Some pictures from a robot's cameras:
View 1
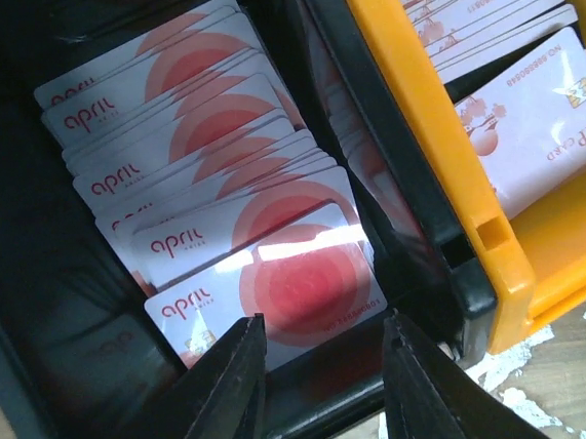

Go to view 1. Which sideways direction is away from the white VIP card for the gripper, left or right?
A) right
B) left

B) left

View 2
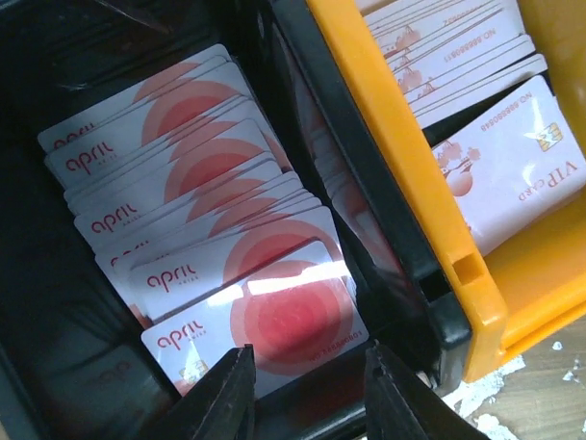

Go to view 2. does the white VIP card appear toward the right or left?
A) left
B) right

B) right

